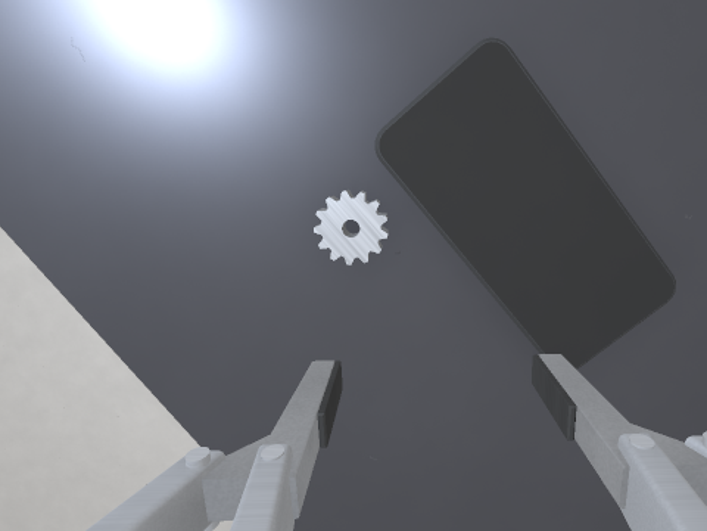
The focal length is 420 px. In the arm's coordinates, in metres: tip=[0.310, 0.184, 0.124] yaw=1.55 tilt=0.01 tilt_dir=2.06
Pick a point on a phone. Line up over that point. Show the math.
Phone: pixel (525, 205)
Spot straight below the gripper: (421, 300)
Error right in the picture: about 0.048 m
Error up in the picture: about 0.046 m
Picture right, in the arm's axes = (cos(yaw), sin(yaw)) = (cos(1.55), sin(1.55)) = (0.021, 1.000)
Picture up, in the arm's axes = (-sin(yaw), cos(yaw)) = (-1.000, 0.021)
Move = error right * picture right + error up * picture up = 0.048 * (0.021, 1.000) + 0.046 * (-1.000, 0.021) = (-0.045, 0.049) m
New position = tip + move = (0.310, 0.184) + (-0.045, 0.049) = (0.265, 0.233) m
Distance to move = sqrt((-0.045)^2 + 0.049^2) = 0.067 m
Lined up before moving (within 0.02 m)? 0.067 >= 0.02, so no
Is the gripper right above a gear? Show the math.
Gear: pixel (343, 239)
Spot straight below the gripper: (421, 300)
Error right in the picture: about -0.035 m
Error up in the picture: about 0.034 m
Picture right, in the arm's axes = (cos(yaw), sin(yaw)) = (cos(1.55), sin(1.55)) = (0.021, 1.000)
Picture up, in the arm's axes = (-sin(yaw), cos(yaw)) = (-1.000, 0.021)
Move = error right * picture right + error up * picture up = -0.035 * (0.021, 1.000) + 0.034 * (-1.000, 0.021) = (-0.035, -0.034) m
New position = tip + move = (0.310, 0.184) + (-0.035, -0.034) = (0.275, 0.150) m
Distance to move = sqrt((-0.035)^2 + (-0.034)^2) = 0.049 m
Lined up (within 0.02 m)? 0.049 >= 0.02, so no
